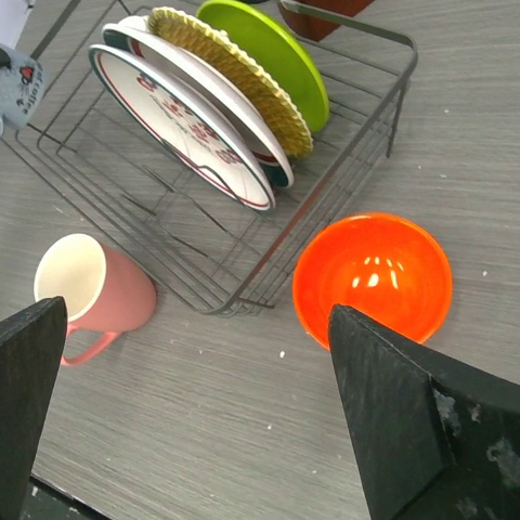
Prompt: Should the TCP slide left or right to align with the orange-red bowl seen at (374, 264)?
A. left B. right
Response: B. right

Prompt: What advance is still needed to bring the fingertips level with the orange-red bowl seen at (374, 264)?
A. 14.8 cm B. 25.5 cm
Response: A. 14.8 cm

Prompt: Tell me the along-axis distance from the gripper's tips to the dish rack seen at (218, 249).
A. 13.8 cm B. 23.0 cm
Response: B. 23.0 cm

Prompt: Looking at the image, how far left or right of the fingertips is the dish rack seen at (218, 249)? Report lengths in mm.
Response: Right: 18 mm.

